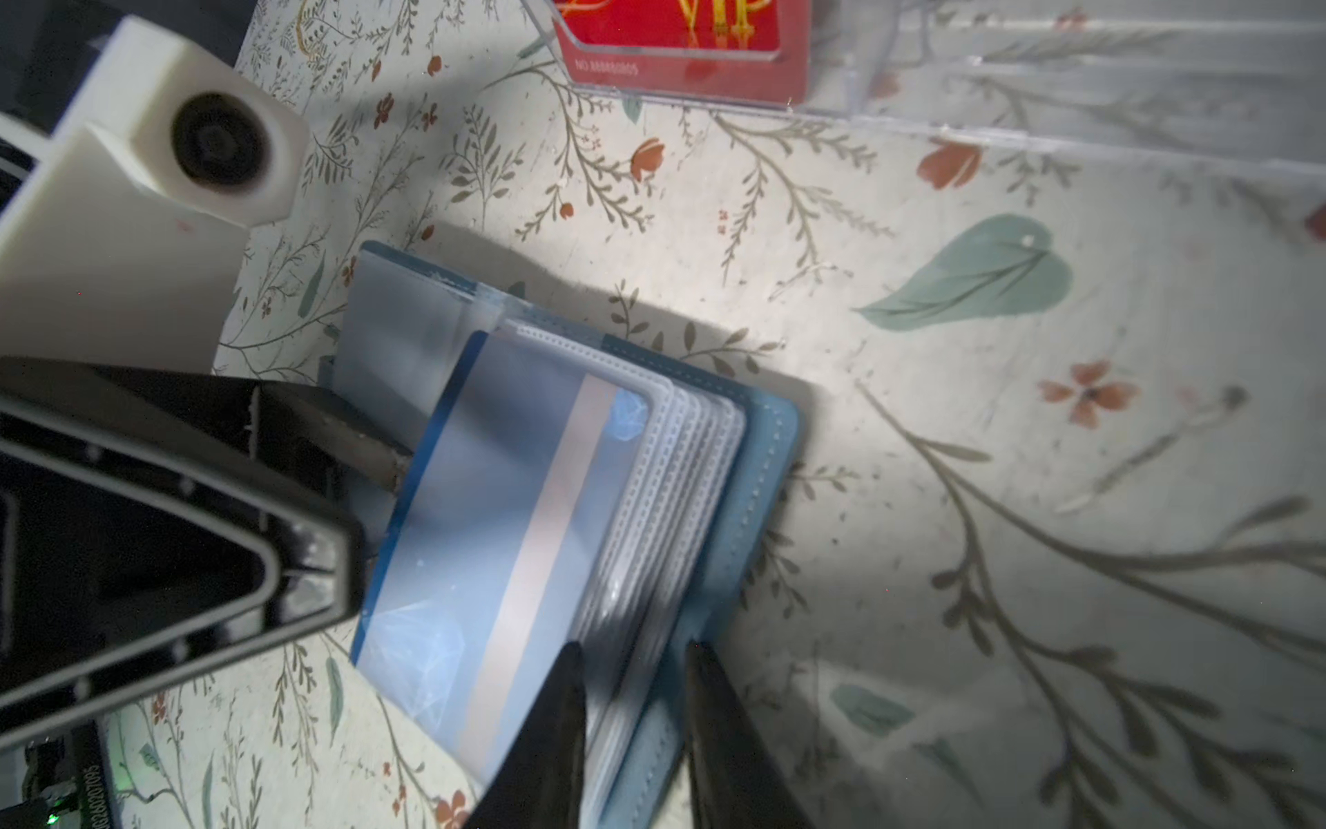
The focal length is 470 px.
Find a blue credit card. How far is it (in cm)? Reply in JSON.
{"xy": [522, 464], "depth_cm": 10.2}
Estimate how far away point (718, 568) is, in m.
0.10
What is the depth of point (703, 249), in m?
0.12
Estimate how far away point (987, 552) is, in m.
0.08
